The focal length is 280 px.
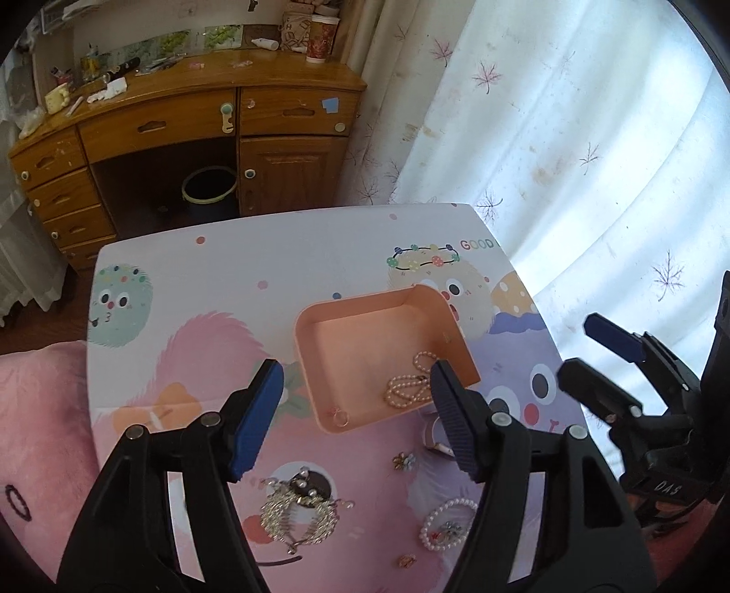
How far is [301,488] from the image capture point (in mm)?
240

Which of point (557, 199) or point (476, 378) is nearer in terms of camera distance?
point (476, 378)

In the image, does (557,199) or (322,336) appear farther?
(557,199)

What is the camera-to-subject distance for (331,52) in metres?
0.768

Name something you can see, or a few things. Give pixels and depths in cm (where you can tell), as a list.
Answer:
- dark beaded ornament (310, 486): 24.4 cm
- pearl bracelet (445, 524)

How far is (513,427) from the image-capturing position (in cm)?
7.1

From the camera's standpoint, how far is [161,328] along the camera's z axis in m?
0.287

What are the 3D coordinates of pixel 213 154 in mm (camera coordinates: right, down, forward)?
(-581, -535, 929)

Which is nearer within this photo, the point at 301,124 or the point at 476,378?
the point at 476,378

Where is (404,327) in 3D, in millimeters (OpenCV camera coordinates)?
(62, 54, 375)

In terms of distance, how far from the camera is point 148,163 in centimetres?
80.8

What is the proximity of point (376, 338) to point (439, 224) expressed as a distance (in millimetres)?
280

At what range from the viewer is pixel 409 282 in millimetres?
422

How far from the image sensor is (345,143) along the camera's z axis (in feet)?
2.878

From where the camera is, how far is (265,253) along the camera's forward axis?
0.385m

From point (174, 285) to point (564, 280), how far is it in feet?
2.037

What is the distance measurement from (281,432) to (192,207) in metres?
1.123

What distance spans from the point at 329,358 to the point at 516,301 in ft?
1.187
